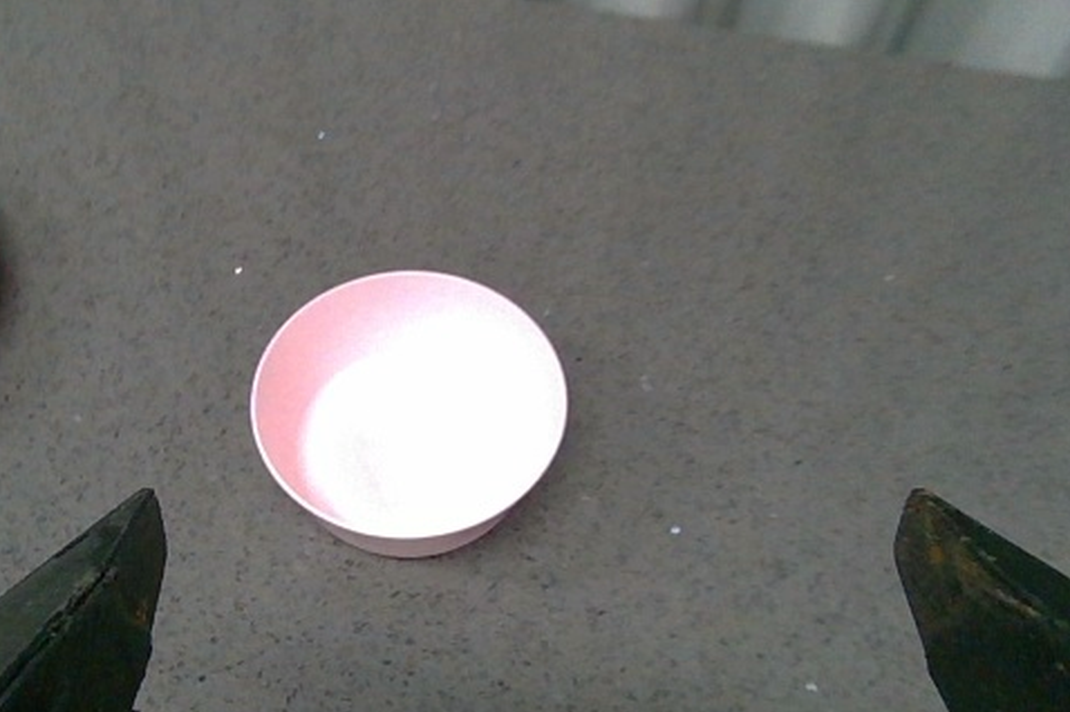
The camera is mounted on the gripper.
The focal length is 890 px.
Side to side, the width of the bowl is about one hundred eighteen millimetres.
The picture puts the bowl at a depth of three hundred ninety-four millimetres.
